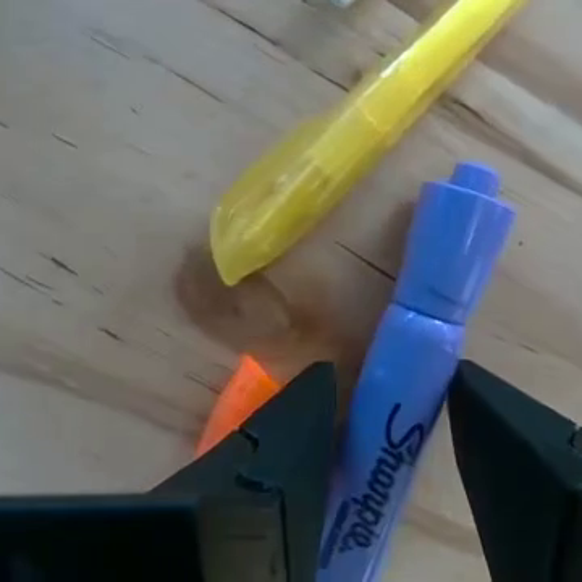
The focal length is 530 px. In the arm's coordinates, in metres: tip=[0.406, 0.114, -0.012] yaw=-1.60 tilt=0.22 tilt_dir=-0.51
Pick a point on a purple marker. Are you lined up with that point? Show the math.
Purple marker: at (463, 219)
Spot straight below the gripper: (396, 381)
Offset right in the image ≈ 0.007 m
Offset up in the image ≈ 0.034 m
Image right, in the arm's axes = (cos(yaw), sin(yaw)) = (cos(-1.60), sin(-1.60)) = (-0.029, -1.000)
Image up, in the arm's axes = (-sin(yaw), cos(yaw)) = (1.000, -0.029)
Move = offset right × image right + offset up × image up = 0.007 × (-0.029, -1.000) + 0.034 × (1.000, -0.029) = (0.034, -0.008) m
Goal = tip + move = (0.406, 0.114) + (0.034, -0.008) = (0.440, 0.106) m
Length of the move = √(0.034² + (-0.008)²) = 0.035 m
Lined up (within 0.02 m)? 0.035 ≥ 0.02, so no
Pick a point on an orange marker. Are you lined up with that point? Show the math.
Orange marker: at (251, 387)
Spot straight below the gripper: (396, 381)
Offset right in the image ≈ -0.028 m
Offset up in the image ≈ 0.004 m
Image right, in the arm's axes = (cos(yaw), sin(yaw)) = (cos(-1.60), sin(-1.60)) = (-0.029, -1.000)
Image up, in the arm's axes = (-sin(yaw), cos(yaw)) = (1.000, -0.029)
Move = offset right × image right + offset up × image up = -0.028 × (-0.029, -1.000) + 0.004 × (1.000, -0.029) = (0.005, 0.028) m
Goal = tip + move = (0.406, 0.114) + (0.005, 0.028) = (0.411, 0.142) m
Length of the move = √(0.005² + 0.028²) = 0.028 m
Lined up (within 0.02 m)? 0.028 ≥ 0.02, so no
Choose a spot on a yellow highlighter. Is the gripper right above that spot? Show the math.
Yellow highlighter: at (298, 180)
Spot straight below the gripper: (396, 381)
Offset right in the image ≈ -0.019 m
Offset up in the image ≈ 0.040 m
Image right, in the arm's axes = (cos(yaw), sin(yaw)) = (cos(-1.60), sin(-1.60)) = (-0.029, -1.000)
Image up, in the arm's axes = (-sin(yaw), cos(yaw)) = (1.000, -0.029)
Move = offset right × image right + offset up × image up = -0.019 × (-0.029, -1.000) + 0.040 × (1.000, -0.029) = (0.041, 0.018) m
Goal = tip + move = (0.406, 0.114) + (0.041, 0.018) = (0.447, 0.132) m
Length of the move = √(0.041² + 0.018²) = 0.045 m
Lined up (within 0.02 m)? 0.045 ≥ 0.02, so no
